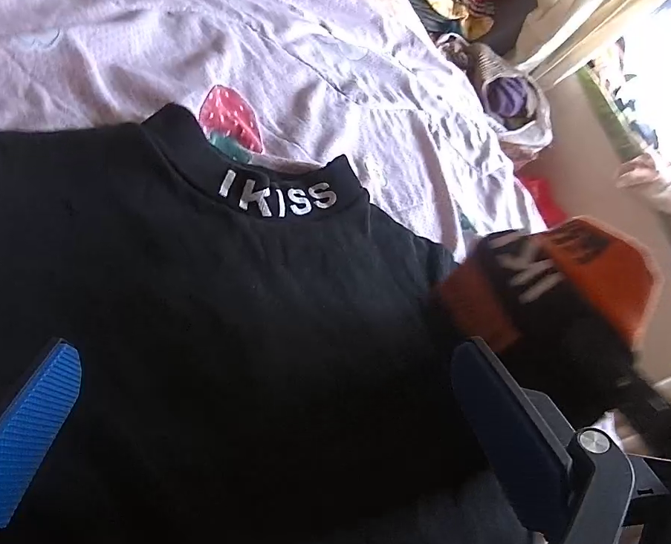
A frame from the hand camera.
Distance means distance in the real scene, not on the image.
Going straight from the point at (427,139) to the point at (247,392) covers 0.375 meters.
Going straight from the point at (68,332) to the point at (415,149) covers 0.397 meters.
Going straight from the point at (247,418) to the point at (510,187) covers 0.558 meters.
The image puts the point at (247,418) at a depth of 0.202 meters.
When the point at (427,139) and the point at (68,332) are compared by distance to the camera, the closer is the point at (68,332).
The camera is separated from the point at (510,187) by 0.634 meters.
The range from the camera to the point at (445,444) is 0.289 meters.
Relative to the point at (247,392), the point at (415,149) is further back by 0.264 meters.
